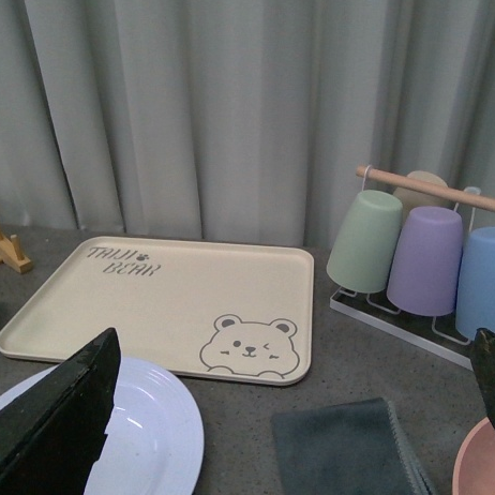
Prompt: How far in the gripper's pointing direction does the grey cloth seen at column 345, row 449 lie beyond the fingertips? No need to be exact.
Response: about 17 cm

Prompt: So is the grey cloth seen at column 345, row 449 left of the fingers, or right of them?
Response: right

